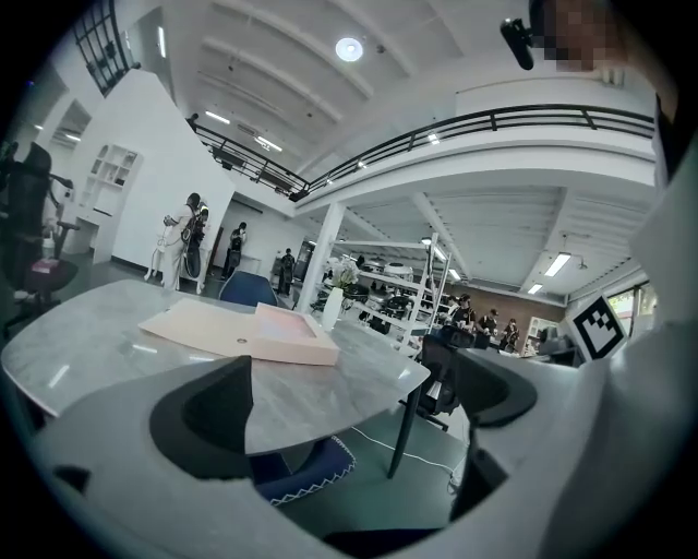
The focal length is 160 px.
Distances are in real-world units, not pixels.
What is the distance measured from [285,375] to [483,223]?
341.2 cm

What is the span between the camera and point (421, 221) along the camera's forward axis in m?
3.212

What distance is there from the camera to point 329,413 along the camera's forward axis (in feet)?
0.874

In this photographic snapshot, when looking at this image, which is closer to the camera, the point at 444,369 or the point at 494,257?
the point at 444,369

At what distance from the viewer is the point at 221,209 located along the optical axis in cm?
249.1

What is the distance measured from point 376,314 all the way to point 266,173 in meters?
5.059

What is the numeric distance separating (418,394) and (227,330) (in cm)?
73.1

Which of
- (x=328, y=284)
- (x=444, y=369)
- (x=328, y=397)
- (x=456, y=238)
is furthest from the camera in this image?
(x=456, y=238)

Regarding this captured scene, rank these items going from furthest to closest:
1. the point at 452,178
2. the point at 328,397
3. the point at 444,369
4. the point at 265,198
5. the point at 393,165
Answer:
the point at 265,198 → the point at 393,165 → the point at 452,178 → the point at 444,369 → the point at 328,397

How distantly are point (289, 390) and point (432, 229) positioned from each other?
3.837 metres

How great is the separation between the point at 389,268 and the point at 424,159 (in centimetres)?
143.2

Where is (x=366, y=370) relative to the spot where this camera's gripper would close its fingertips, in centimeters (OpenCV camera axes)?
(3.3, 25.1, 38.0)

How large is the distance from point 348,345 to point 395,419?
1049mm

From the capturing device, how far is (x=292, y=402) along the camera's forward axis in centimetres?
26.3

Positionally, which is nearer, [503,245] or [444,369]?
[444,369]

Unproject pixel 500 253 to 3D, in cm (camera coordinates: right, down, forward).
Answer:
(342.4, -53.6, 311.7)

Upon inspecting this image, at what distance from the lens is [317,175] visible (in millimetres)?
6695

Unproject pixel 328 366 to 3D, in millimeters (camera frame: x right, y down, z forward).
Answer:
(-76, 266, 450)

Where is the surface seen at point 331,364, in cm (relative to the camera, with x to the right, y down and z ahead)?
(-6.9, 26.0, 45.3)

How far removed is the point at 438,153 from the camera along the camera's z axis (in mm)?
1513

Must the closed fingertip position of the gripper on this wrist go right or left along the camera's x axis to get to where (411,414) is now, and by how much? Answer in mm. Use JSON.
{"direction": "right", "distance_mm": 234}

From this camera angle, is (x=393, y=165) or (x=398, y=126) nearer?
(x=393, y=165)

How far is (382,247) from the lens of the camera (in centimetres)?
231.2

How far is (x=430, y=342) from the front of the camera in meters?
1.307

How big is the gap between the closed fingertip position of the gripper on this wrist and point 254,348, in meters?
0.365

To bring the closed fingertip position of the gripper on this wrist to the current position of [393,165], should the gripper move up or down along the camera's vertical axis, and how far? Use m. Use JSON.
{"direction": "up", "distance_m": 1.590}

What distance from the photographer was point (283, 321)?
619mm
